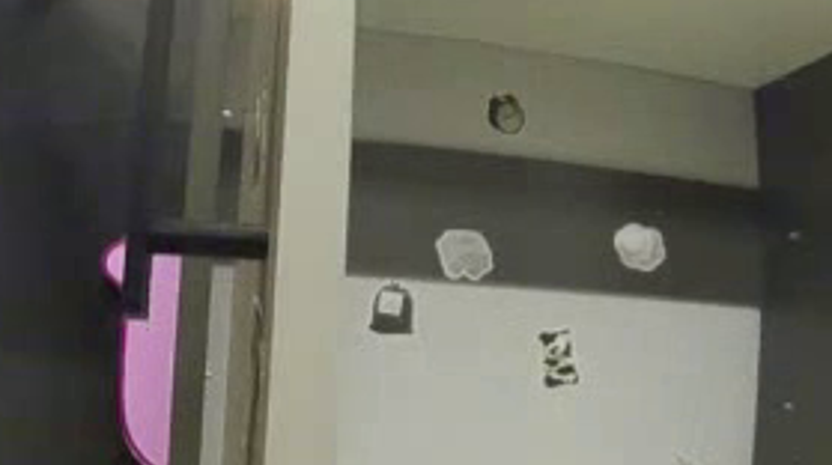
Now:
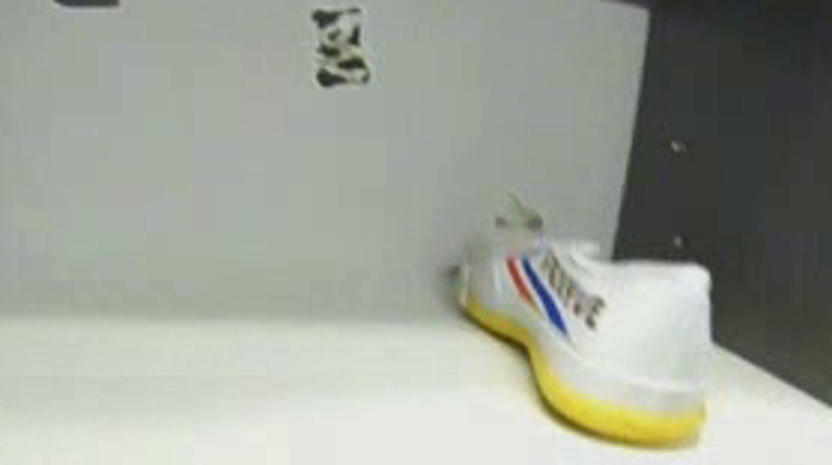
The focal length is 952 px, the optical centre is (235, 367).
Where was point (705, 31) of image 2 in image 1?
[798, 319]
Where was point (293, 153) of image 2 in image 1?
[534, 439]
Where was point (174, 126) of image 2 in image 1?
[453, 414]
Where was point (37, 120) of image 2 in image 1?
[361, 410]
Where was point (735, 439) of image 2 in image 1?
out of view
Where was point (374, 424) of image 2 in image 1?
out of view
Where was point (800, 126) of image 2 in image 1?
out of view
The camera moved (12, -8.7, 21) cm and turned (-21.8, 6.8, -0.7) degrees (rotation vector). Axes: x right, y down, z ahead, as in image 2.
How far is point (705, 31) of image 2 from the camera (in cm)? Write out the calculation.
Match in image 1: (798, 319)
Lens distortion: too large to triangulate
Depth by eye ≈ 46.9 cm
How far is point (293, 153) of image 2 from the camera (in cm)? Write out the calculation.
Match in image 1: (534, 439)
Lens distortion: too large to triangulate
Depth by eye ≈ 53.1 cm
